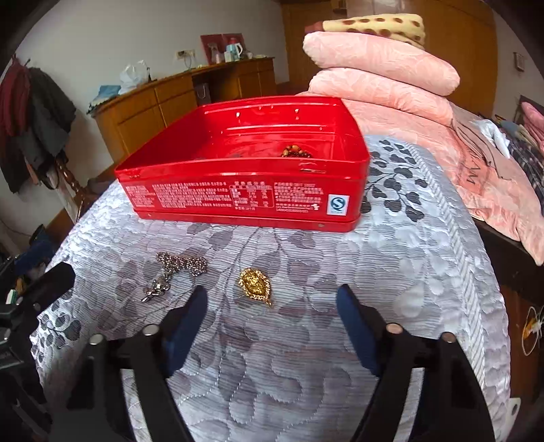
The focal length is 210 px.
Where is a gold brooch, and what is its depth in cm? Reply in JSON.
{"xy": [254, 281], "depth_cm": 14.4}
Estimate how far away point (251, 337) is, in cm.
12.0
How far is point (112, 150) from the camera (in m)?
1.262
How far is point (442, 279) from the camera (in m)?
0.124
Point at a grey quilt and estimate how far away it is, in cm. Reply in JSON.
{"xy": [278, 373], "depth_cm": 10.3}
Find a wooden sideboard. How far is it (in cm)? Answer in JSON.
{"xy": [129, 120], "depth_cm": 105.7}
